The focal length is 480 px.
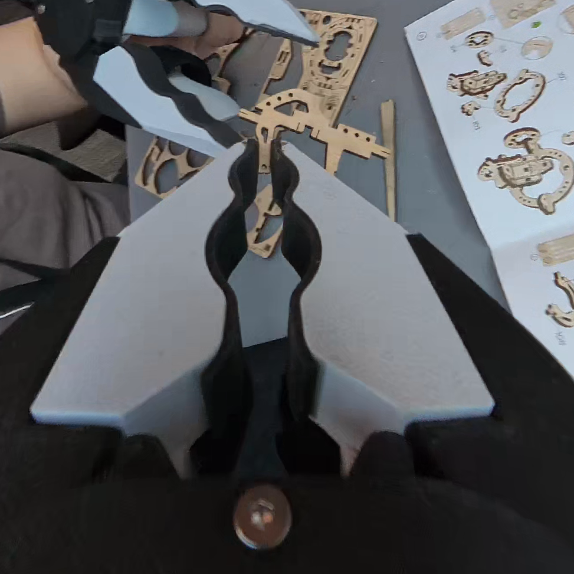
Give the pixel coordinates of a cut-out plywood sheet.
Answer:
[331,50]

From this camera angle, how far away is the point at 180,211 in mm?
100

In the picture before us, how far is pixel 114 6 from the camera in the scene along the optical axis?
201mm

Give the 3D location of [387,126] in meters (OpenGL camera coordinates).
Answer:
(0.061, 0.103, -0.285)

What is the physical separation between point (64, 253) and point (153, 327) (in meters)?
0.39

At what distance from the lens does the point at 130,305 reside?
0.08m

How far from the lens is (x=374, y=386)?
7.2cm

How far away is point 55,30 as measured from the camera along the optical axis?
216mm

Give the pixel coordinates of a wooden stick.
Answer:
[388,153]

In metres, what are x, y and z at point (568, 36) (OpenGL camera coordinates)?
(0.144, 0.131, -0.228)

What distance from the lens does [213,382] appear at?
7.4 cm

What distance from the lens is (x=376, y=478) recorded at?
0.206 feet

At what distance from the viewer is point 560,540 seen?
2.35 inches
